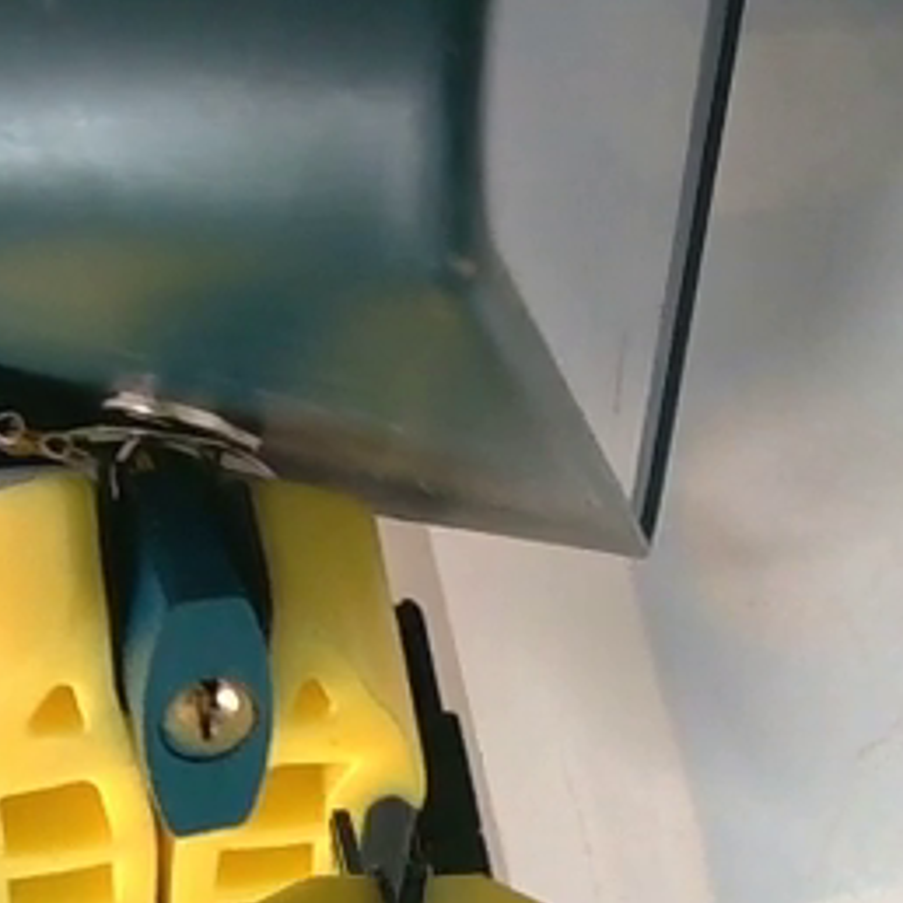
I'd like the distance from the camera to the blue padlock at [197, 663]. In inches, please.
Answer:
Somewhere near 4.5 inches.
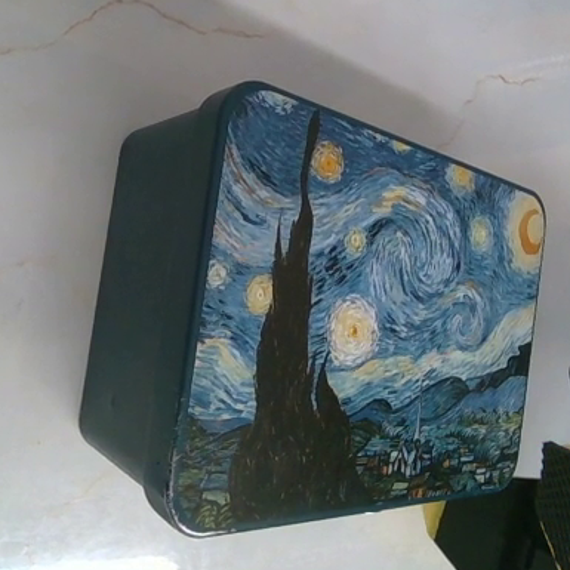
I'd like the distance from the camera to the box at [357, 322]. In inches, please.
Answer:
Somewhere near 7.5 inches.
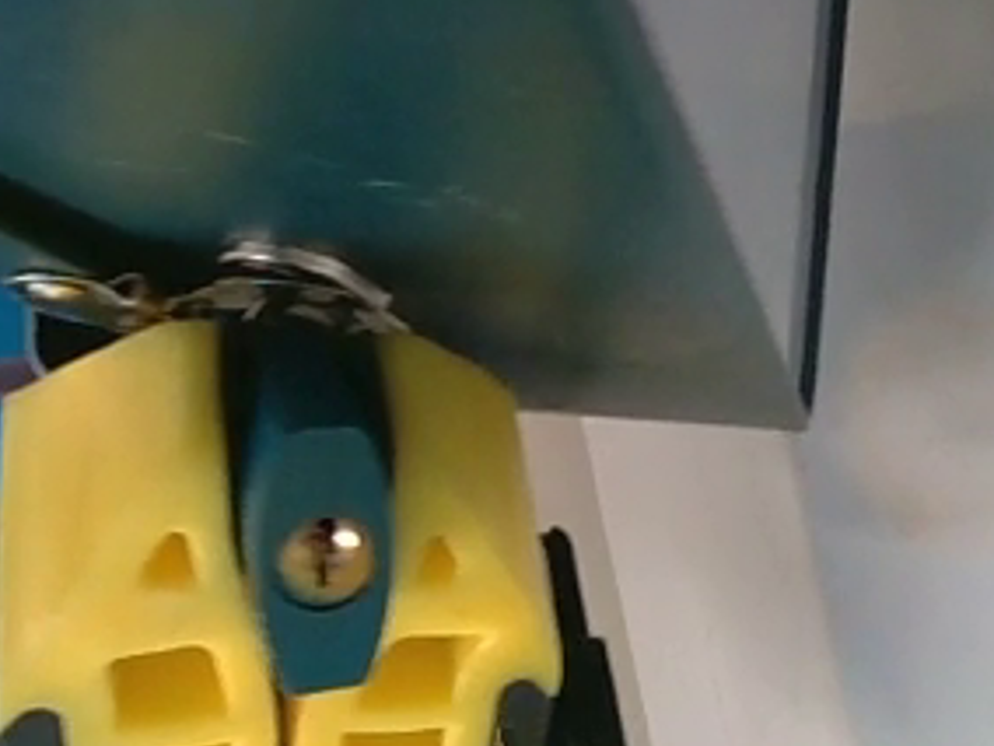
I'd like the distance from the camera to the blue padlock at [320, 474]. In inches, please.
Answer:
Somewhere near 4.3 inches.
